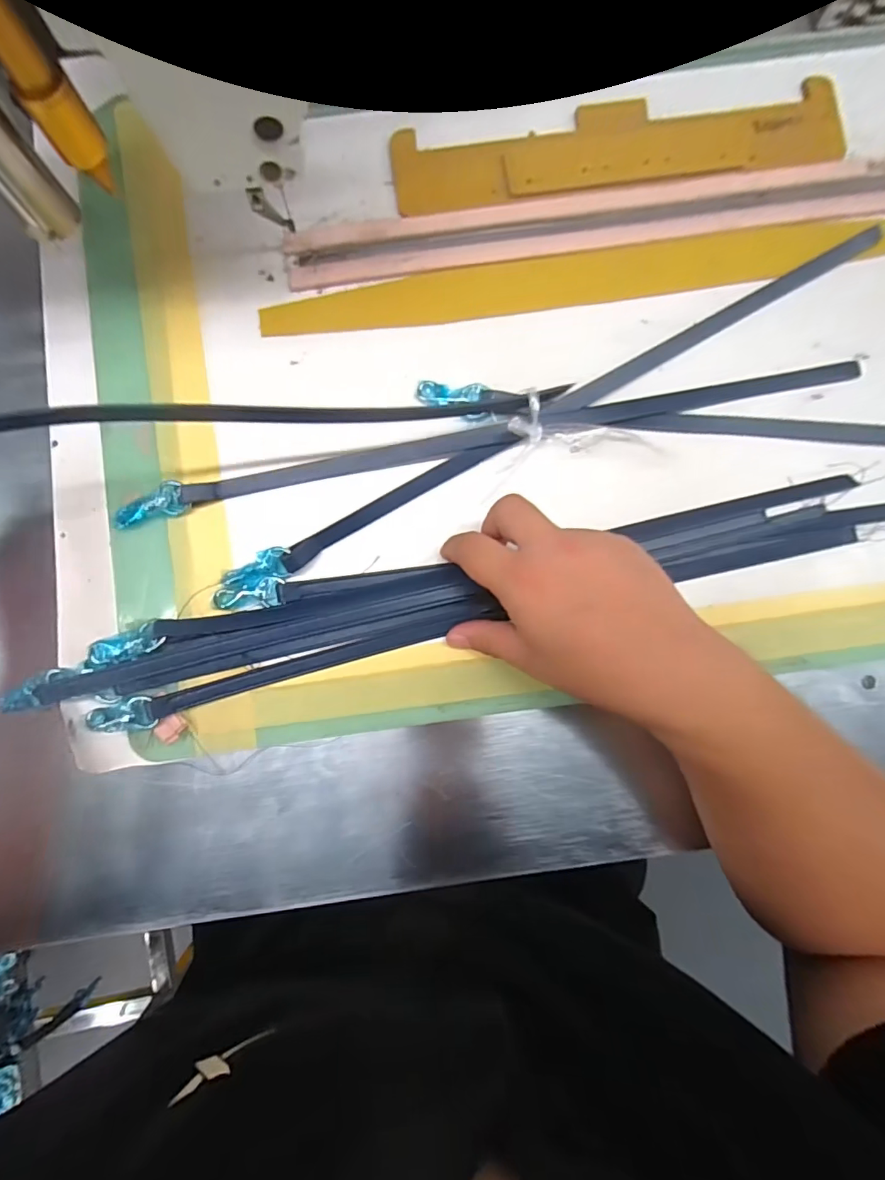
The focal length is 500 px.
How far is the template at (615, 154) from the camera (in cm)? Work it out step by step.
Edge pixels: (391, 174), (839, 116)
Actual size ≈ 32.6 cm
Size in the image = √((839 - 391)² + (174 - 116)²) = 452 px
Distance = focal length × actual size / size in the image = 500 × 32.6 / 452 = 36.1 cm
